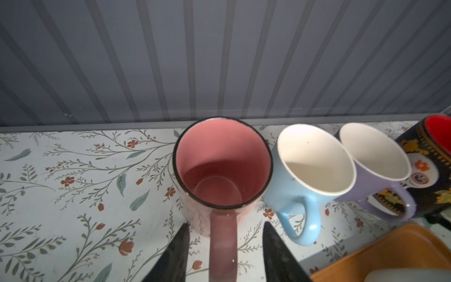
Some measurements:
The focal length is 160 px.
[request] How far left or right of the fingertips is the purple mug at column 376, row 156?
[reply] right by 22.4 centimetres
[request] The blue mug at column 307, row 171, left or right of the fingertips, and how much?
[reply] right by 11.3 centimetres
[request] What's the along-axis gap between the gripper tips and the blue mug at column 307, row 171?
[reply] 11.3 centimetres
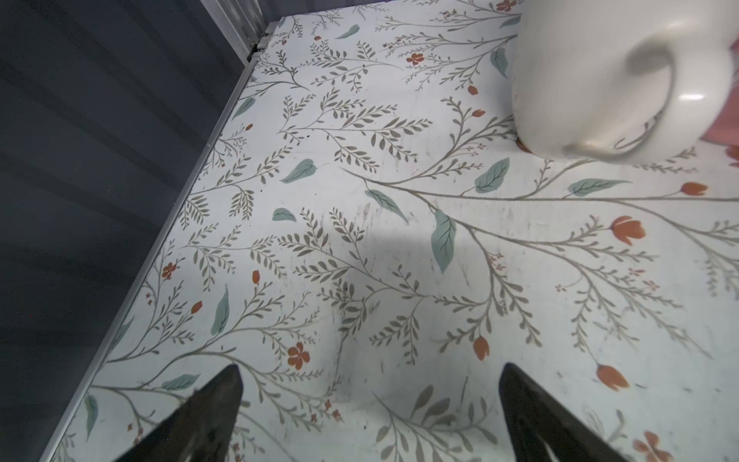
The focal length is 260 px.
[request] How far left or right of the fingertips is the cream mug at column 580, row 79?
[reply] right by 9.4 centimetres
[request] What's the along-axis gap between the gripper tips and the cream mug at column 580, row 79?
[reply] 6.7 centimetres
